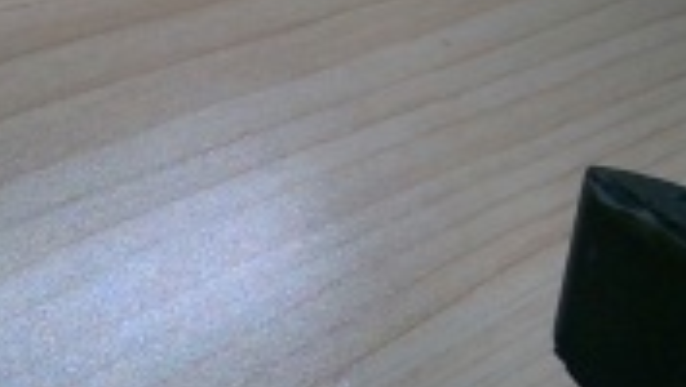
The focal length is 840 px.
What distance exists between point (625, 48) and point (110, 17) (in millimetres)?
123

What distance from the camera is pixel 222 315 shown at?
0.135m

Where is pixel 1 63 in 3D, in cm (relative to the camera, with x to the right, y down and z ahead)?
(-6.1, -2.3, 14.2)

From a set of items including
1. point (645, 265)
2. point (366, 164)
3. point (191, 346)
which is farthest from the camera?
point (366, 164)

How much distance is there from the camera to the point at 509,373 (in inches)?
5.99

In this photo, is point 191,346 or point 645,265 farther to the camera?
point 191,346

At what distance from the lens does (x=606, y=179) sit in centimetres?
9.8

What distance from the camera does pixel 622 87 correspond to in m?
0.206

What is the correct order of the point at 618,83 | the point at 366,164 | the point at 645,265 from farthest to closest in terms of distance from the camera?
1. the point at 618,83
2. the point at 366,164
3. the point at 645,265

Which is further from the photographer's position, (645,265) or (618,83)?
(618,83)

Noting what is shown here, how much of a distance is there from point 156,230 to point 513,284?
2.65 inches

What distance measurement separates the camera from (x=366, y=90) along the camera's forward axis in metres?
0.174

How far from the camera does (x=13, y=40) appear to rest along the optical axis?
0.478 ft

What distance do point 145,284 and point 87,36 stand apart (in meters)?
0.051

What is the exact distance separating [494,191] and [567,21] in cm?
5.9

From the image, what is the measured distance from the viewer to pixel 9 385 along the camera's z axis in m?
0.115

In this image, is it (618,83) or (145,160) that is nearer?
(145,160)

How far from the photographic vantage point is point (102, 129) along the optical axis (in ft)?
0.472

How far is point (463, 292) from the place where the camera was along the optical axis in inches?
6.19

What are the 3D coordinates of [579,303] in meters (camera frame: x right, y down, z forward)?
(0.026, 0.013, 0.101)

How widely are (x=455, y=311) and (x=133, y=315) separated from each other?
0.190ft

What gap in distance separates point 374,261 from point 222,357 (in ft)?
0.115

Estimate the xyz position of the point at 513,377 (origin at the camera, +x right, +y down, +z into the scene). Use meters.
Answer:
(0.028, 0.032, 0.152)
